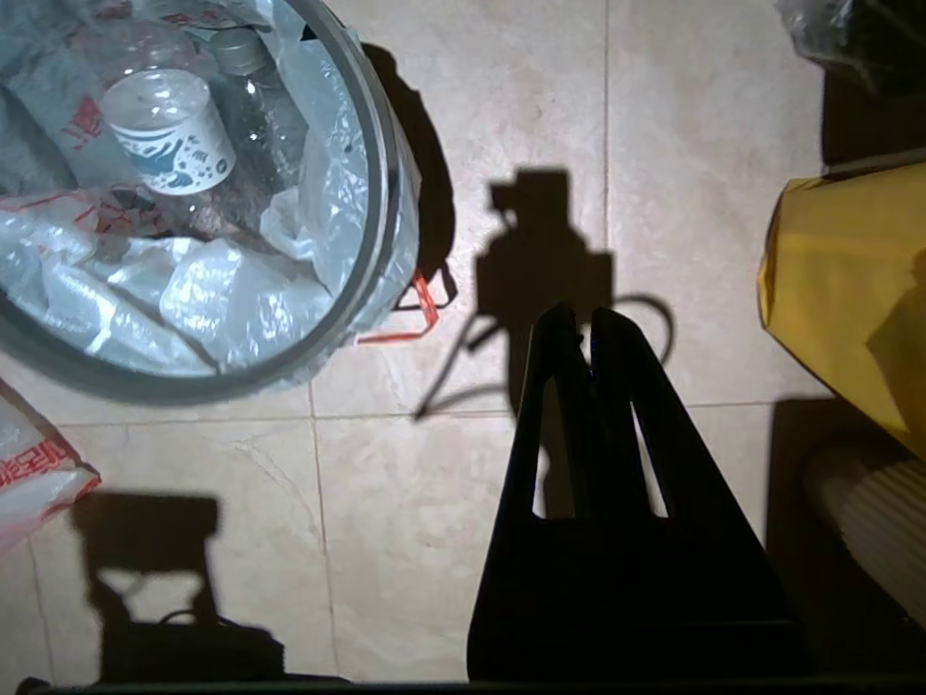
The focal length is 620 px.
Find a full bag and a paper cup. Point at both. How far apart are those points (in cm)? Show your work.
Full bag: at (210, 291), depth ≈ 38.3 cm
Paper cup: at (169, 133), depth ≈ 39.2 cm
Difference in the image plane ≈ 10.6 cm
Depth difference = 39.2 − 38.3 = 0.9 cm
Total distance = √(difference in the image plane² + depth difference²) = √(10.6² + 0.9²) = 10.6 cm
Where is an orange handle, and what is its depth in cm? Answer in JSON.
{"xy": [432, 313], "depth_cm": 62.6}
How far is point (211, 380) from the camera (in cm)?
35.8
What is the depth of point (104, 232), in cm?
37.7
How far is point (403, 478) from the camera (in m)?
0.655
